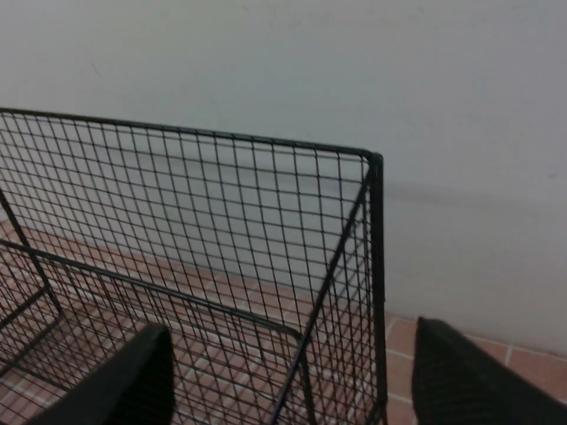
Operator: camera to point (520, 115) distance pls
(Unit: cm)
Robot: 36.3cm
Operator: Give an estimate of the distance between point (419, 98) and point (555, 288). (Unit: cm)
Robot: 19.3cm
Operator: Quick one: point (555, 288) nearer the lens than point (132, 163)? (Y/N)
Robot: Y
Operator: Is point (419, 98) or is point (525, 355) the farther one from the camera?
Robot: point (525, 355)
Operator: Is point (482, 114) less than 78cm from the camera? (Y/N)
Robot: Y
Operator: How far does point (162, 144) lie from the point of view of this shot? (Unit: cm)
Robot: 50.4cm
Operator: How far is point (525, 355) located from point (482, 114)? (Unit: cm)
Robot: 23.3cm
